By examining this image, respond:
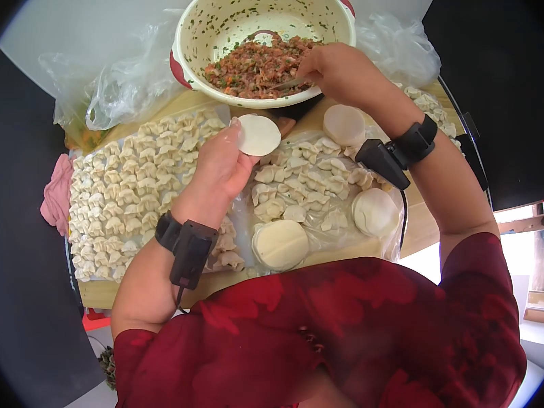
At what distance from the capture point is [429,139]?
6.72 inches

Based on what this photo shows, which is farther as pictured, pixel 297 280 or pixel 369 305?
pixel 297 280

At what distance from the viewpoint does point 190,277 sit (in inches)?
7.80

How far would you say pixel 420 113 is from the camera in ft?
0.573

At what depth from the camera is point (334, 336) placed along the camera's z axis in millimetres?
168

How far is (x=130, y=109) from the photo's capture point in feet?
1.144

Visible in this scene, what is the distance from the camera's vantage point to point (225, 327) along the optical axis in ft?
0.631

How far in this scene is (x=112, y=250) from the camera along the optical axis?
0.320 metres

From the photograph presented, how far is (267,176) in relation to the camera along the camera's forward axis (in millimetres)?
341

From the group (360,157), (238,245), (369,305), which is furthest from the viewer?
(238,245)

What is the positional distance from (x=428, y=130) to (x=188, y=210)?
0.936 feet

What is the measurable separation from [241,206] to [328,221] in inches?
5.57

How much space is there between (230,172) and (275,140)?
3.73 inches

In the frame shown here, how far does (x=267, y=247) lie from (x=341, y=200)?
0.152 meters

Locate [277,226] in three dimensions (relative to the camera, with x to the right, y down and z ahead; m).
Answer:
(0.008, 0.033, 0.311)

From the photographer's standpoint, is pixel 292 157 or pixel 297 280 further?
pixel 292 157

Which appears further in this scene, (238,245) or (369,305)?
(238,245)

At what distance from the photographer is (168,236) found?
0.216 m

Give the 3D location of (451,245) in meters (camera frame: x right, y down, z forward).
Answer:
(0.227, 0.053, 0.188)

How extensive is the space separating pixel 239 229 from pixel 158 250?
13.7 cm

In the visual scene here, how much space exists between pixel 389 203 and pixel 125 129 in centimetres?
58.9

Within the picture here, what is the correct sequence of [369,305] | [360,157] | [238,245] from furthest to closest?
[238,245] > [360,157] > [369,305]

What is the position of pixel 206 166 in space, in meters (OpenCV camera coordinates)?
(-0.076, -0.044, 0.233)
